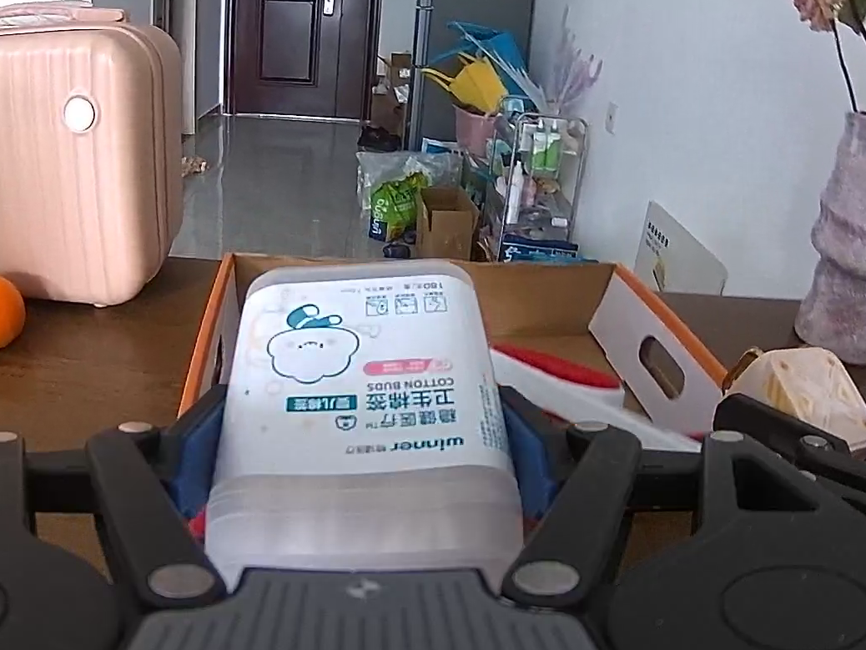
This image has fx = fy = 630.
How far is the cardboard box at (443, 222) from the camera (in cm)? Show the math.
Real span ≈ 22.9 cm
Opposite edges: (417, 221), (477, 224)
Span in pixels = √((477 − 417)² + (224 − 221)²) = 60 px
Depth = focal length × real span / span in pixels = 630 × 22.9 / 60 = 240.4 cm
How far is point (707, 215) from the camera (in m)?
1.205
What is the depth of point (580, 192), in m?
2.038
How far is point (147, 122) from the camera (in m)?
0.464
